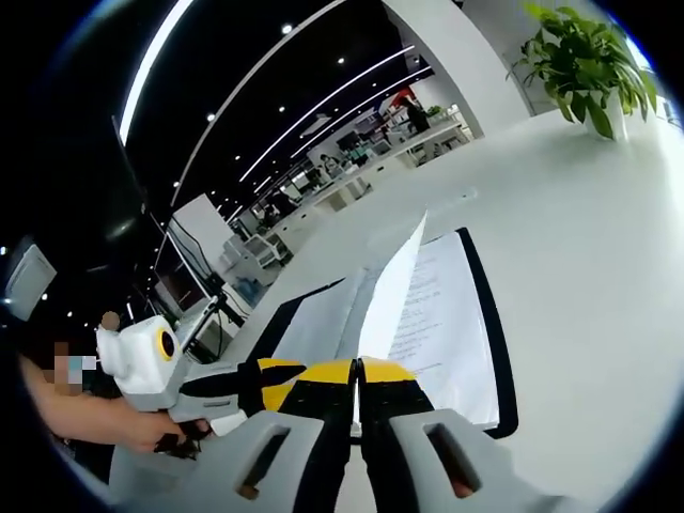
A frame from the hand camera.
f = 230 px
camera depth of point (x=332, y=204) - 3.117 m
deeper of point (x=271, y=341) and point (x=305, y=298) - point (x=305, y=298)
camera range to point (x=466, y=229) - 0.341 m
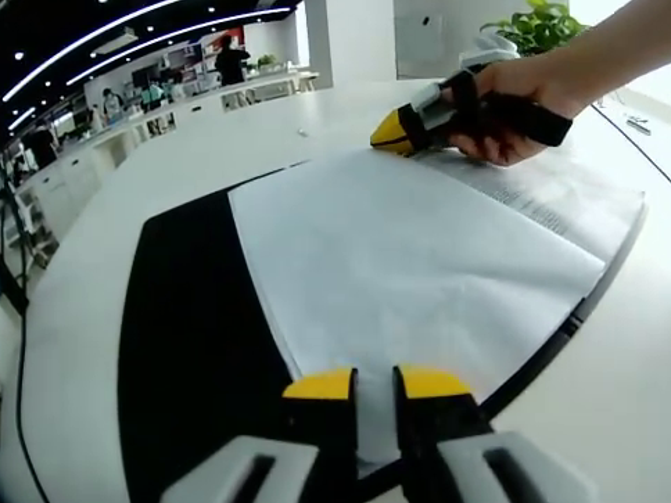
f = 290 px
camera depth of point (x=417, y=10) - 2.441 m
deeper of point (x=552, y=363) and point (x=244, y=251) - point (x=244, y=251)
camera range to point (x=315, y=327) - 0.150 m
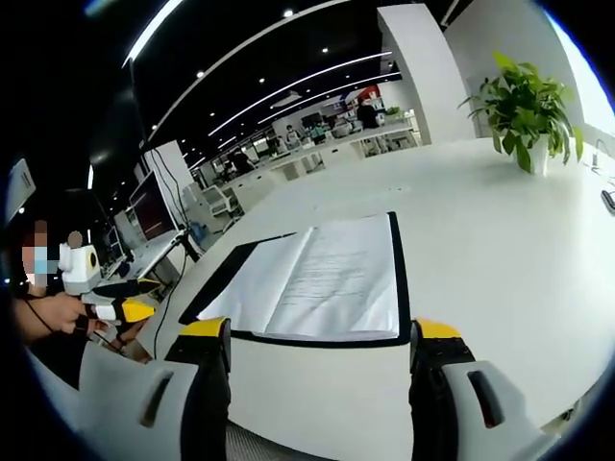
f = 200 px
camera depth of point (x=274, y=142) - 5.269 m
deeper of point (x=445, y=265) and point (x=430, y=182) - point (x=430, y=182)
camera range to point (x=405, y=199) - 0.478 m
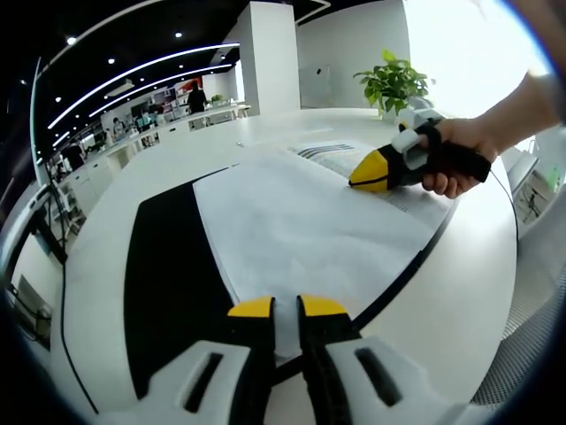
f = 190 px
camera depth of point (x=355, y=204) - 0.194 m
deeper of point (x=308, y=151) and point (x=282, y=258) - point (x=308, y=151)
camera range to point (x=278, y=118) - 0.791 m
